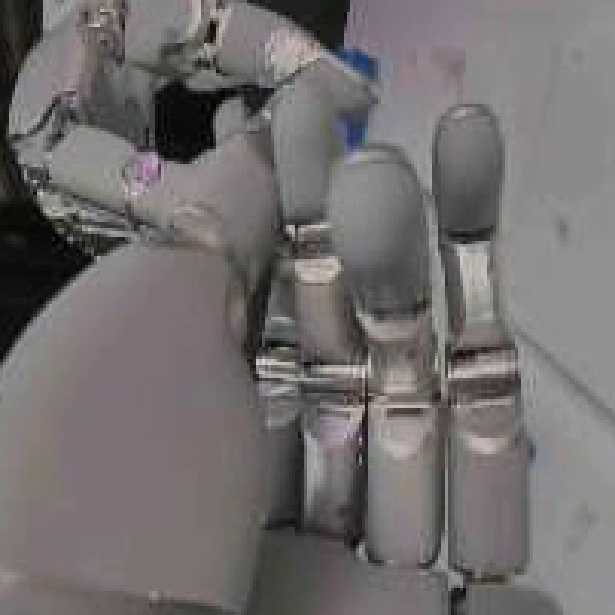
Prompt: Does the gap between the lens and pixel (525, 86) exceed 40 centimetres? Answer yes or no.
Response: no

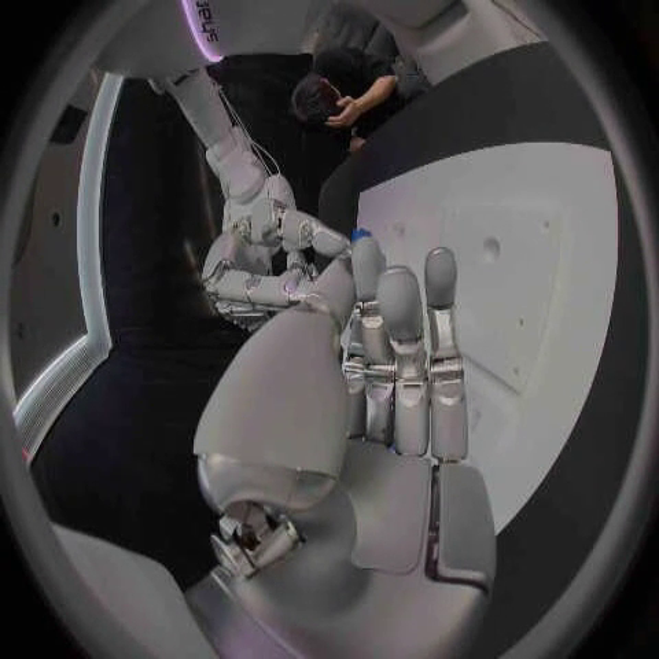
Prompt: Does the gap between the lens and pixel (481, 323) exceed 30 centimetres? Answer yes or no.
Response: no

